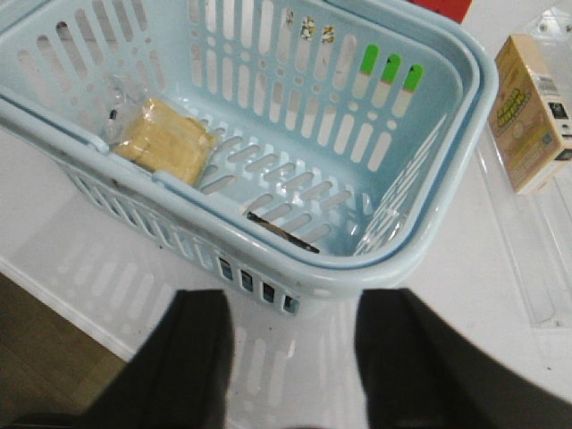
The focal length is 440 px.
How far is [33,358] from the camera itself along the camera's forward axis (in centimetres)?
104.3

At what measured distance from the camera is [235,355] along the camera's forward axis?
14.29 inches

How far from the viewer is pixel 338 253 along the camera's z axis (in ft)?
1.345

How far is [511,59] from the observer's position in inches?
18.51

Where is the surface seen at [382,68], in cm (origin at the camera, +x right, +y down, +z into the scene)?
(7.9, -10.7, 35.0)

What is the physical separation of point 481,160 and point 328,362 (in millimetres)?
286

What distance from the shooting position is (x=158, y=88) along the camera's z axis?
1.501 feet

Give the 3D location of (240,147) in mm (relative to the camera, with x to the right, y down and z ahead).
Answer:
(-45, -60, 467)

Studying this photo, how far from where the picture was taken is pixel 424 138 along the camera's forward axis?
34.4cm

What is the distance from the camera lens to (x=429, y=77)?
331 millimetres

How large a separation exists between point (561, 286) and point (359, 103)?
0.260 meters

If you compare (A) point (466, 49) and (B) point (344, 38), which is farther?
(B) point (344, 38)

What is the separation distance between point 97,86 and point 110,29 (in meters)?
0.049

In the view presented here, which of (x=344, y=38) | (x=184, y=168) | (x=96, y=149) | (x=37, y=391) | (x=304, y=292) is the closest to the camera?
(x=304, y=292)

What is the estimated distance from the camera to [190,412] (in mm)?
73

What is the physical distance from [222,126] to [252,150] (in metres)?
0.046

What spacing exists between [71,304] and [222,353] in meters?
0.323

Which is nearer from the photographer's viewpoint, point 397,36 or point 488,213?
point 397,36

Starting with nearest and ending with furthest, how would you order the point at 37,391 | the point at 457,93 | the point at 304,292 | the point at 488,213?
the point at 304,292 → the point at 457,93 → the point at 488,213 → the point at 37,391

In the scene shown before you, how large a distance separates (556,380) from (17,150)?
1.787 feet

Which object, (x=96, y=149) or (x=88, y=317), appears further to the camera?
(x=88, y=317)

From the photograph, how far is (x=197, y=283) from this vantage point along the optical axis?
0.392 m

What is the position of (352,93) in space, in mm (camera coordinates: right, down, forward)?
(60, -96, 382)
